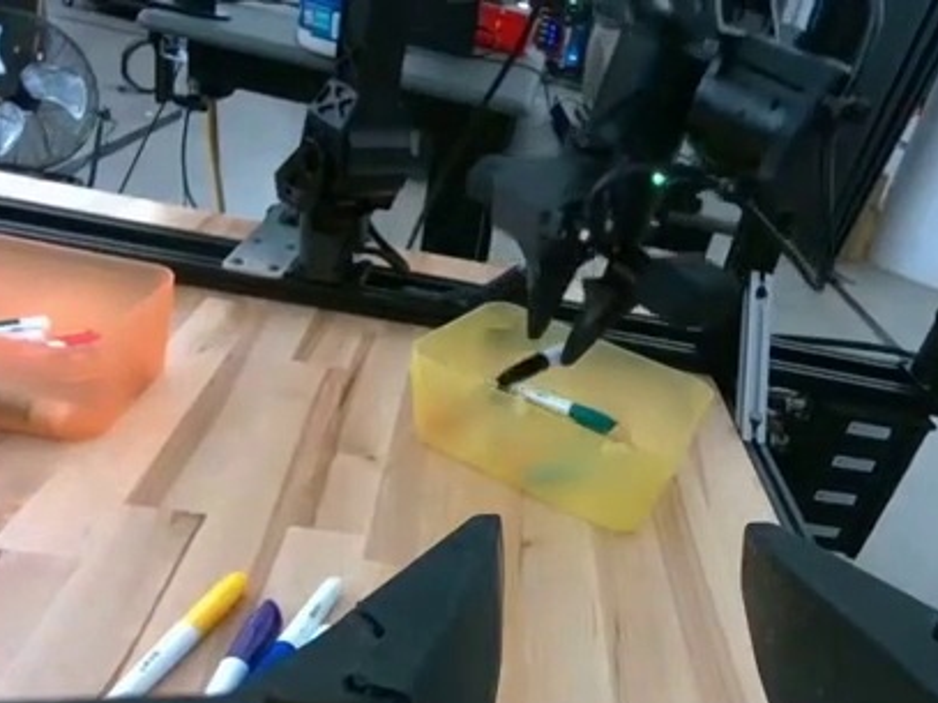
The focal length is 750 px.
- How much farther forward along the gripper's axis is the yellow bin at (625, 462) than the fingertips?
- 323 millimeters
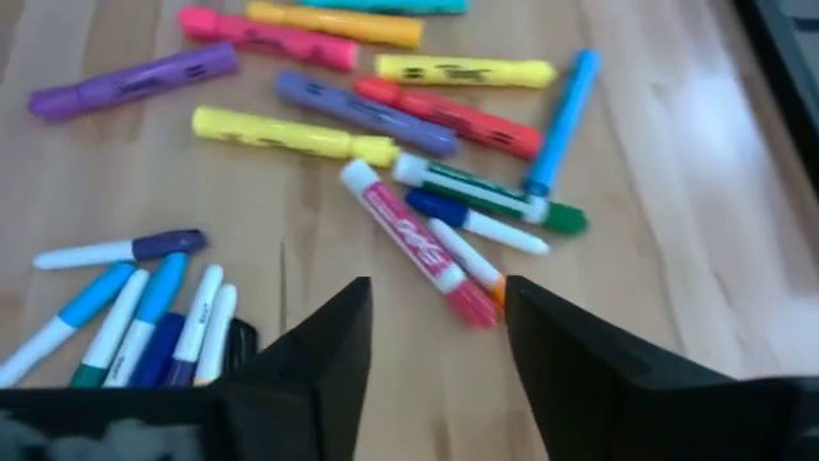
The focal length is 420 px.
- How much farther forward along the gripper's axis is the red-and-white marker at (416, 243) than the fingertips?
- 119 millimeters
